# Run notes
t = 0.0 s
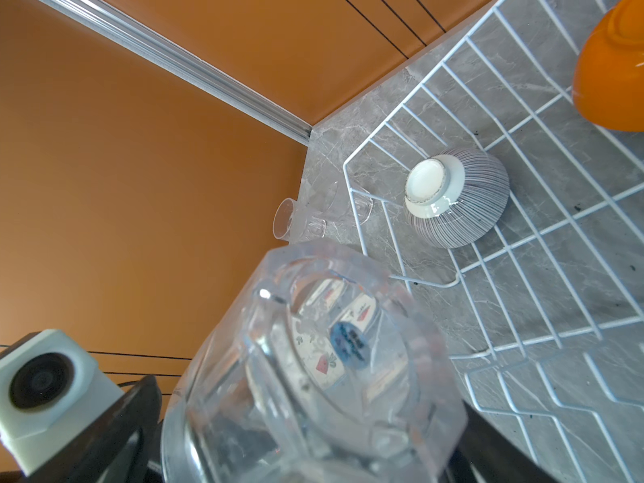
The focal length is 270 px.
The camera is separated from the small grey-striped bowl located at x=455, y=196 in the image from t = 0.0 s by 0.297 m.
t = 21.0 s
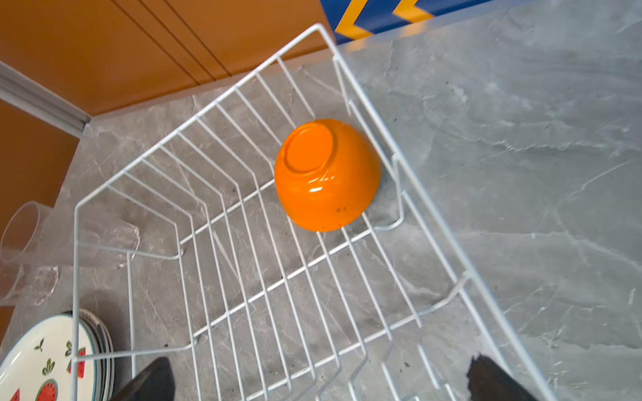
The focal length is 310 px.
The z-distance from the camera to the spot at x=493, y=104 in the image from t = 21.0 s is 0.318 m.
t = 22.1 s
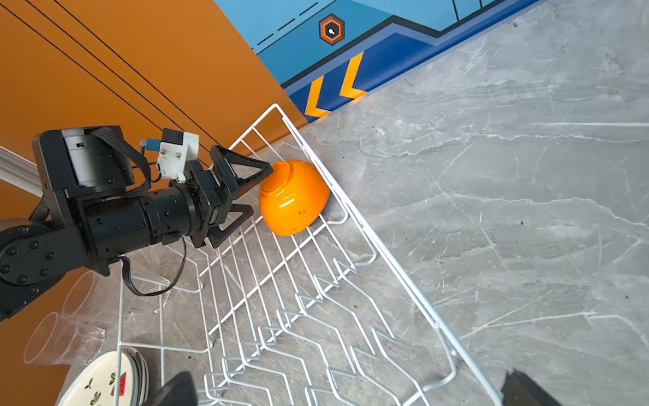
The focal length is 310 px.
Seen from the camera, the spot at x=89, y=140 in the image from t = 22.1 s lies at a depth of 0.310 m.
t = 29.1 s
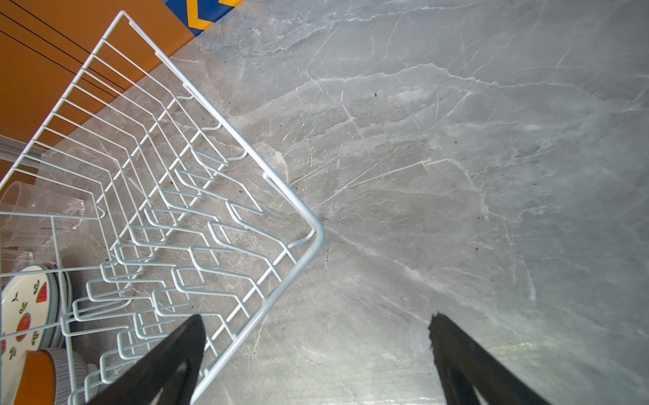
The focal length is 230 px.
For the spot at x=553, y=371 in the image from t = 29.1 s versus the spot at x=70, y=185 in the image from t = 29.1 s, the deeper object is the spot at x=70, y=185 in the image from t = 29.1 s.
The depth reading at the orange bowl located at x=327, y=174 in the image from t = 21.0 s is 0.279 m.
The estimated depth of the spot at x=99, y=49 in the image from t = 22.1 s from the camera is 0.562 m.
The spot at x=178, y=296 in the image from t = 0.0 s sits 0.589 m from the camera.
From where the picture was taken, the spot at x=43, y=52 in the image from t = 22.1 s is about 0.569 m away.
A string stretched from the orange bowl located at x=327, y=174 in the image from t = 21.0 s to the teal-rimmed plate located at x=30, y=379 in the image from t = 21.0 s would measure 0.473 m.
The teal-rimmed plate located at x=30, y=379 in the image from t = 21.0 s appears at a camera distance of 0.404 m.
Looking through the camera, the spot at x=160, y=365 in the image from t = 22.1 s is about 0.517 m away.
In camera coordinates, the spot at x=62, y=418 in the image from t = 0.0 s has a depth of 0.109 m.
